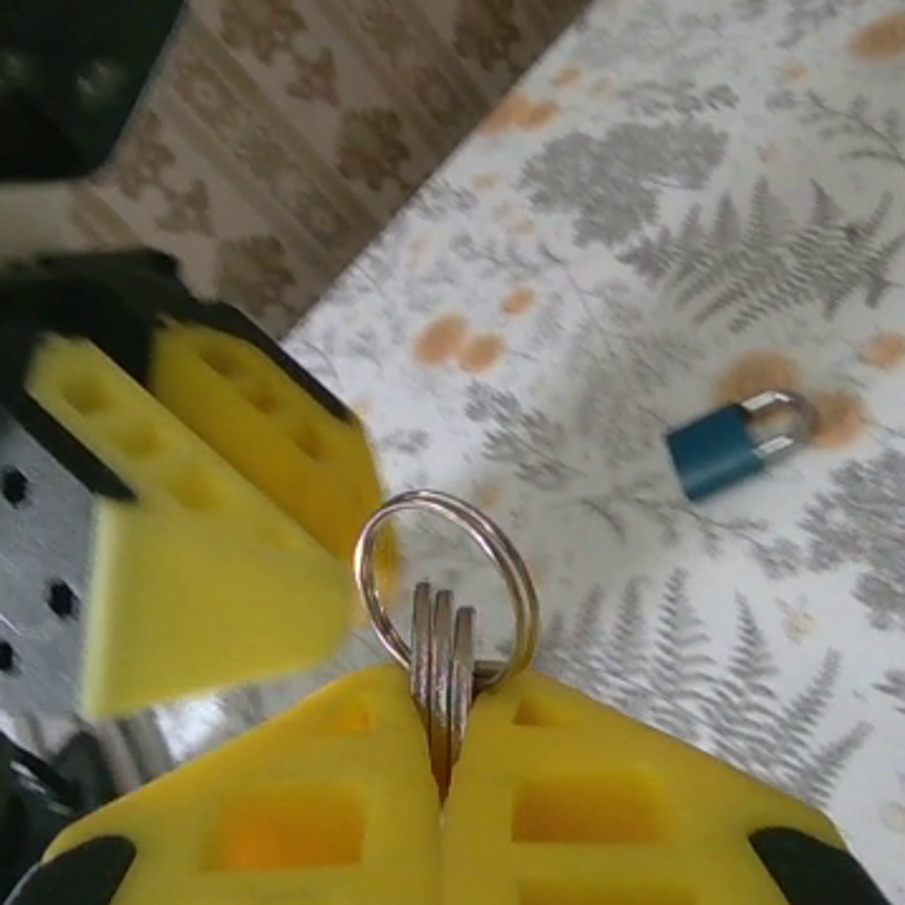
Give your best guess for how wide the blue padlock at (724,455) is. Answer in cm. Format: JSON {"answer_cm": 3.1}
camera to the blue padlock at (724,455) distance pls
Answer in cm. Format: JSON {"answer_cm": 41.4}
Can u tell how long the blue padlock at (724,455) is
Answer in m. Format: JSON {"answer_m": 0.065}
